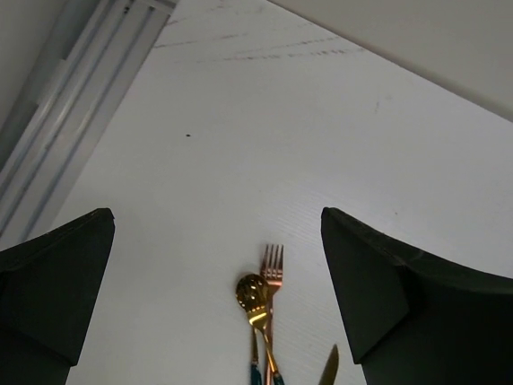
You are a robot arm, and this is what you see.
The copper fork at [273, 261] is, relative to the gripper in this image, on the right.
Increasing the gripper's distance from the spoon at [253, 291] requires a lateral move to the left.
